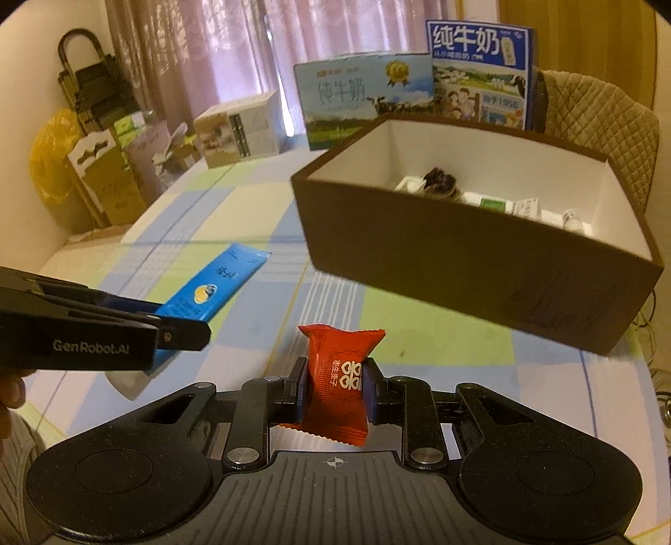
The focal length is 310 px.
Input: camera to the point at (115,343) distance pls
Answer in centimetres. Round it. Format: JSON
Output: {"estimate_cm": 10}
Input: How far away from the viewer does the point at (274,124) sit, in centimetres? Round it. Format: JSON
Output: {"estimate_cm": 61}
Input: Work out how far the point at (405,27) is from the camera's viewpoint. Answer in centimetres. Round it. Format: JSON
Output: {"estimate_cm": 102}
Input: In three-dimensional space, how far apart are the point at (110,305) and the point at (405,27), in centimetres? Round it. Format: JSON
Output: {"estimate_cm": 154}
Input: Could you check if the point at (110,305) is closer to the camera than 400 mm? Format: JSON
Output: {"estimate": true}
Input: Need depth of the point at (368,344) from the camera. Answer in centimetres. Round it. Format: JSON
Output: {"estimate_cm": 14}
